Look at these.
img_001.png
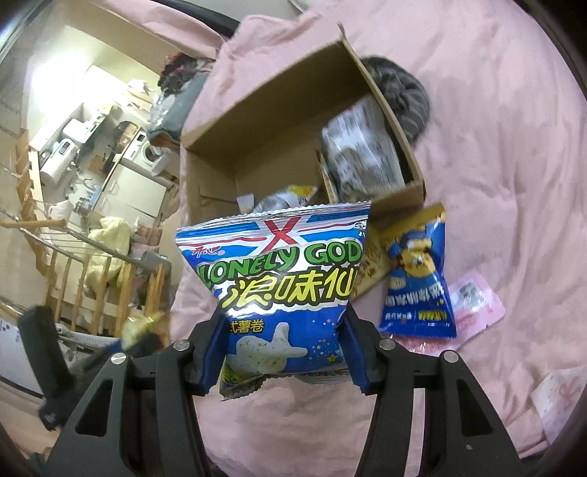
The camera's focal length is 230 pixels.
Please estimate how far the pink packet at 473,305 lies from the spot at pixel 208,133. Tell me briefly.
Straight line: 37.1cm.

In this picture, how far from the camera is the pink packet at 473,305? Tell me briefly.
Around 13.0cm.

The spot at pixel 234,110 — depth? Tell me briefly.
It's about 25.4cm away.

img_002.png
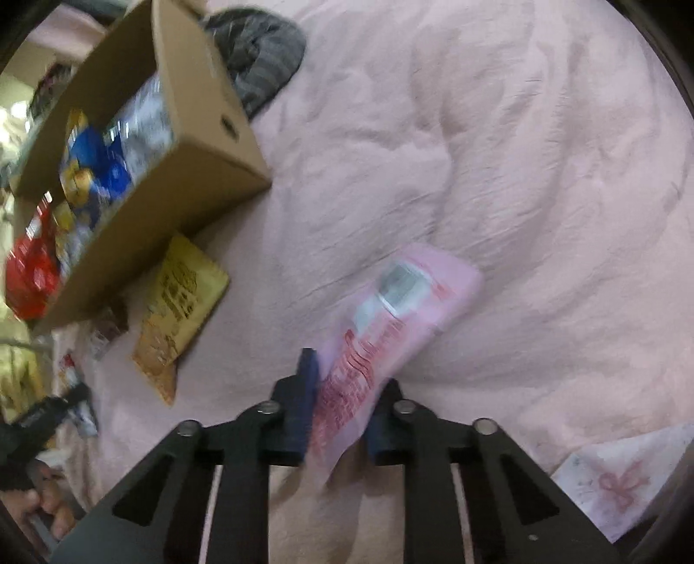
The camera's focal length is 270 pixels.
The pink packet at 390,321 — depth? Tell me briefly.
It's about 8.5cm away.

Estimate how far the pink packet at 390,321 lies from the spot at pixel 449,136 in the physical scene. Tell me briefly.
Roughly 11.9cm in a straight line.

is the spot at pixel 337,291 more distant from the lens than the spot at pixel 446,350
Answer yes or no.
Yes

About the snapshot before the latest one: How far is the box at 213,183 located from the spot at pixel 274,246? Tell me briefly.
About 27.6cm.

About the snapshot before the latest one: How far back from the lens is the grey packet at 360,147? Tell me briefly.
Around 18.9cm.

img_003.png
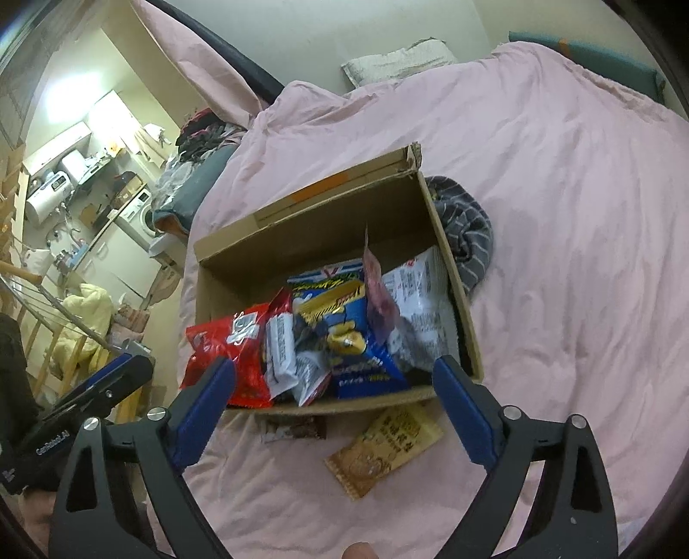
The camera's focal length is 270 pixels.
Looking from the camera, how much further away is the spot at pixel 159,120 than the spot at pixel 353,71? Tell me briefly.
About 106.8cm further away.

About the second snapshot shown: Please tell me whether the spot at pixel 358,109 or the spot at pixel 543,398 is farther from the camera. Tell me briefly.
The spot at pixel 358,109 lies farther out.

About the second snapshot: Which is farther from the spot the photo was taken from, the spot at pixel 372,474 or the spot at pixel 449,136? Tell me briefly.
The farther one is the spot at pixel 449,136.

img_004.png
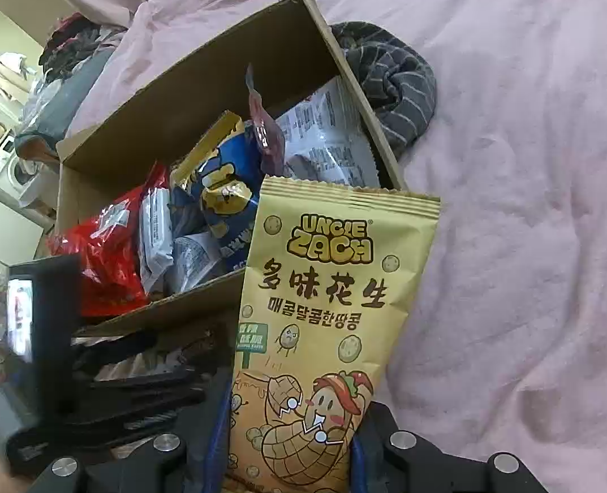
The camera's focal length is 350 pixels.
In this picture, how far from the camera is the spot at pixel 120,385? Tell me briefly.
Its depth is about 16.5cm.

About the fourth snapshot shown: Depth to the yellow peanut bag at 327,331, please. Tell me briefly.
8.5cm, roughly.

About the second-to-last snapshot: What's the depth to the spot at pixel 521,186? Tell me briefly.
Its depth is about 30.0cm.

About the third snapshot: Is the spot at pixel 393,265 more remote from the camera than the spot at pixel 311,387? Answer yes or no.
Yes

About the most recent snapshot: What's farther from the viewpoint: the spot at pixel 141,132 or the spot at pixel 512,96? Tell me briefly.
The spot at pixel 141,132 is deeper.

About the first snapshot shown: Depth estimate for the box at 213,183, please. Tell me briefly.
The box at 213,183 sits about 34.3cm away.

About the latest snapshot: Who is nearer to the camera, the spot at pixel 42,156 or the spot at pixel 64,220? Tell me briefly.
The closer one is the spot at pixel 64,220.

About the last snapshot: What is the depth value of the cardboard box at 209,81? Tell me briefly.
I'd say 26.5cm.

